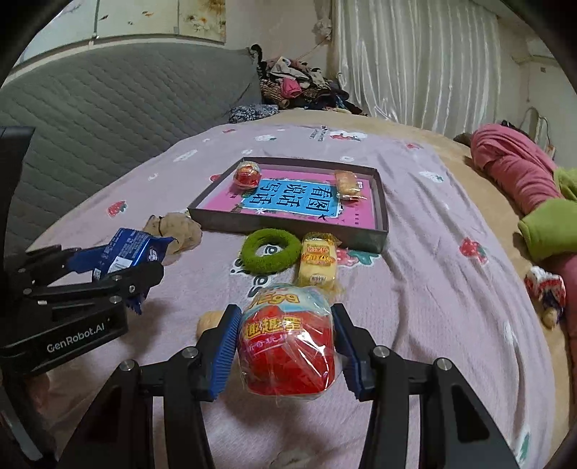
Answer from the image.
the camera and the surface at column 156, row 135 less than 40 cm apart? nope
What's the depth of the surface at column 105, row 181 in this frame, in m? 0.525
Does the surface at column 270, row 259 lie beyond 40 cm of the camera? nope
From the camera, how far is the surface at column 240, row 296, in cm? 22.7
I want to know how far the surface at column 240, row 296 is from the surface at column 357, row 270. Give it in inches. 5.4
